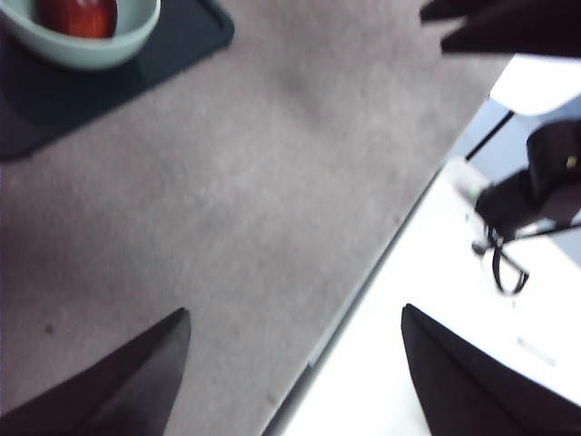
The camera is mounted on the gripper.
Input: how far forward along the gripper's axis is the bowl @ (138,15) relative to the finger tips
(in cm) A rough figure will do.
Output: approximately 28 cm
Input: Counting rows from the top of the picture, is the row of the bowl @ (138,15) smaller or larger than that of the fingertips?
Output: smaller
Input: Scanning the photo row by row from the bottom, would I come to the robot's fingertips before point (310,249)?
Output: yes
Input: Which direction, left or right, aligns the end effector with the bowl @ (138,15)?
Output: left
